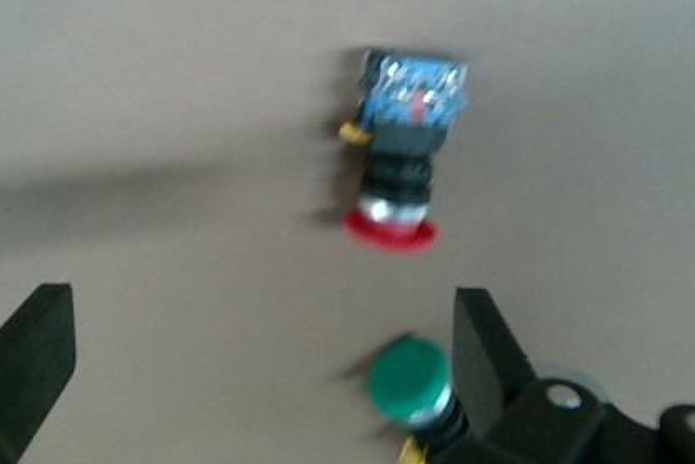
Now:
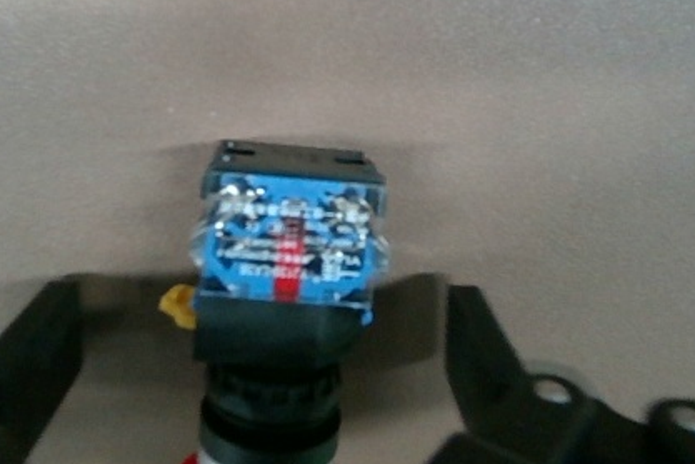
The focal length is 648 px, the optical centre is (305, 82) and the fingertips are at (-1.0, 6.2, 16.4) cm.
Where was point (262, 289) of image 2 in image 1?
[404, 117]
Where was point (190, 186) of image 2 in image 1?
[352, 69]
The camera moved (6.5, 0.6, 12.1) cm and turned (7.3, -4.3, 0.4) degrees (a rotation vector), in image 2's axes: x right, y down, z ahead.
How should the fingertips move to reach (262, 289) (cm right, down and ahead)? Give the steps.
Same point in image 1: (404, 117)
Lens distortion: small
With the camera's turn undone = (404, 117) rotated by (-7.3, 4.3, -0.4) degrees = (457, 201)
Shift in x = 457 - 262 = 195 px
Pixels from centre = 457 - 305 = 152 px
Depth = (focal length * move right - pixels from centre * move ahead) / shift = (648 * 6.5 - 152 * 12.1) / 195 = (4212 - 1839.2) / 195 = 2372.8 / 195 = 12.2 cm
Right of the camera = (x - centre x) * depth / focal length = (262 - 305) * 12.2 / 648 = -0.8 cm
Down from the camera = (y - centre y) * depth / focal length = (289 - 82) * 12.2 / 648 = 3.9 cm
Offset = (right, down, depth) - fingertips = (-0.8, 3.9, 12.2) - (-1.0, 6.2, 16.4) = (0.2, -2.3, -4.2) cm
Would closing now pinch that exact spot? no
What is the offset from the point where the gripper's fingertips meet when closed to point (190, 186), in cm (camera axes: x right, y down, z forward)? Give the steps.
Same point in image 1: (352, 69)
Lens distortion: small
With the camera's turn undone = (352, 69) rotated by (-7.3, 4.3, -0.4) degrees = (402, 152)
Shift in x = 402 - 190 = 212 px
Pixels from centre = 402 - 305 = 97 px
Depth = (focal length * move right - pixels from centre * move ahead) / shift = (648 * 6.5 - 97 * 12.1) / 212 = (4212 - 1173.7) / 212 = 3038.3 / 212 = 14.3 cm
Right of the camera = (x - centre x) * depth / focal length = (190 - 305) * 14.3 / 648 = -2.5 cm
Down from the camera = (y - centre y) * depth / focal length = (186 - 82) * 14.3 / 648 = 2.3 cm
Offset = (right, down, depth) - fingertips = (-2.5, 2.3, 14.3) - (-1.0, 6.2, 16.4) = (-1.5, -3.9, -2.1) cm
Would closing now pinch that exact spot? no
